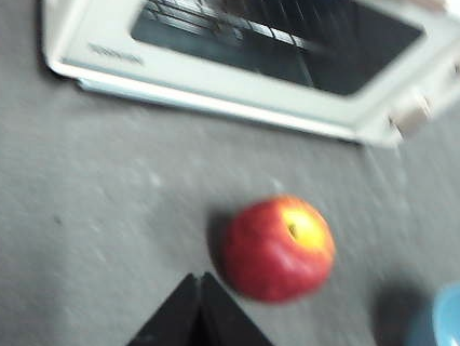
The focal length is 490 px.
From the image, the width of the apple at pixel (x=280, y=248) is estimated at 8 centimeters.
